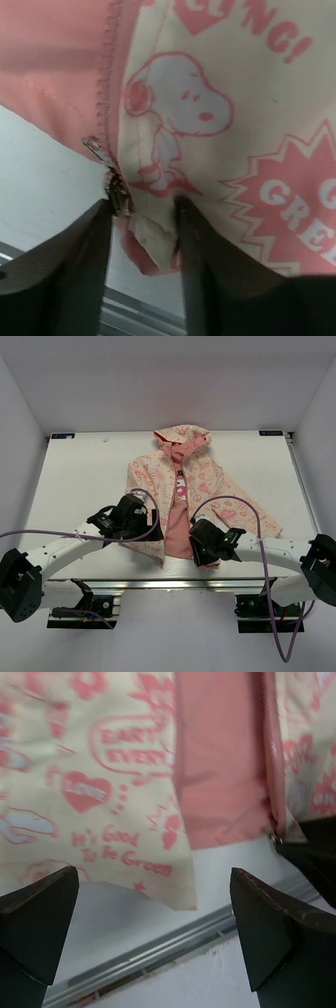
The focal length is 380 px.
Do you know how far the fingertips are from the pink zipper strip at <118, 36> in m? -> Distance is 0.067 m.
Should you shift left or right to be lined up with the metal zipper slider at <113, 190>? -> Confirmed: left.
